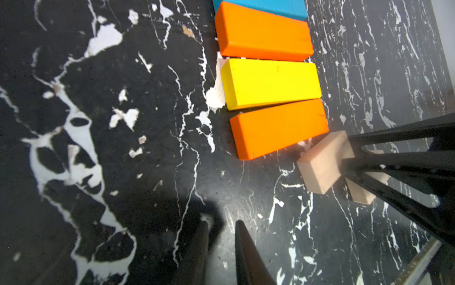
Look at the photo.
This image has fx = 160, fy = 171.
**Question:** How broad is the yellow block seen at <258, 82>, in inches? Digits only.
**Answer:** 1.2

**Question:** How far away does the yellow block seen at <258, 82> sit from the point where this was shot, in inches? Digits only.
**Answer:** 4.3

**Question:** Could you estimate how far the orange block seen at <266, 130> is from the camera, in inches? Digits only.
**Answer:** 4.3

